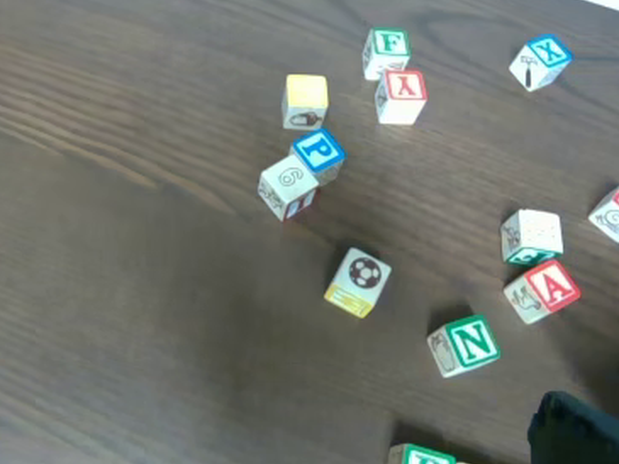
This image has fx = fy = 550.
In a mirrored copy of this image, which would be further left, the pale wooden cube at 363,273 or the plain-sided block at 529,229?
A) the pale wooden cube
B) the plain-sided block
B)
If the plain-sided block at 529,229 were slid straight toward the pale block at 289,182, would it move right or left across the image?
A) left
B) right
A)
